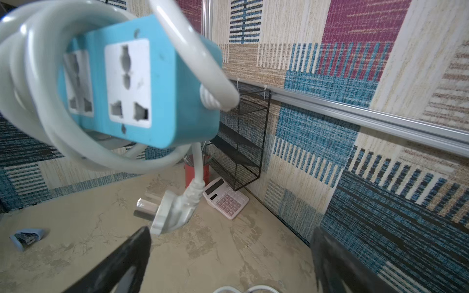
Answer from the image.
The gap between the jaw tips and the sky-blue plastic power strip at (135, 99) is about 89 millimeters.
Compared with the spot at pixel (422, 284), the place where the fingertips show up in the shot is higher.
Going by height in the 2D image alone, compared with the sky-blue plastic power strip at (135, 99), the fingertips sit lower.
